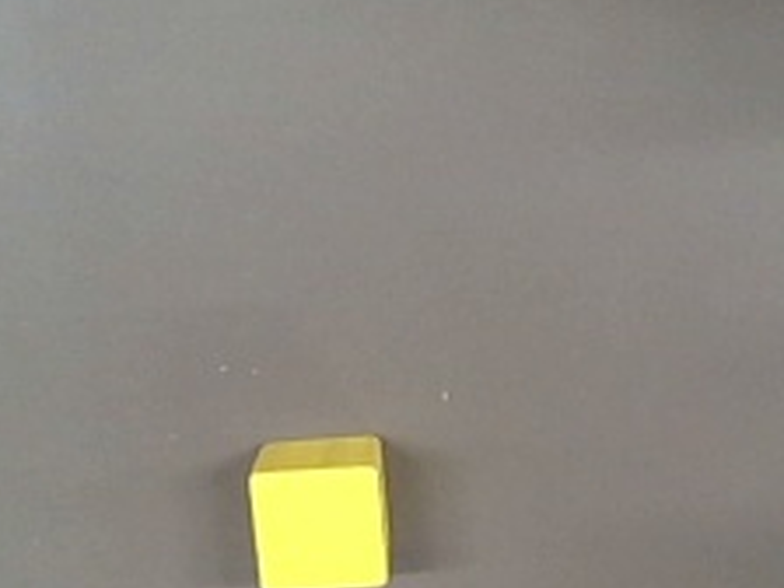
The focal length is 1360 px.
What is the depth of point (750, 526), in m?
0.573
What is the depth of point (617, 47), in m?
0.534
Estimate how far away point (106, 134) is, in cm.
53.8
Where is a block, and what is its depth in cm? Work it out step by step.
Location: (320, 516)
Edges: (253, 523), (389, 509)
Size in pixels = √((389 - 253)² + (523 - 509)²) = 137 px
Physical size ≈ 5.1 cm
Depth = focal length · physical size / size in pixels = 1360 · 5.1 / 137 = 50.6 cm
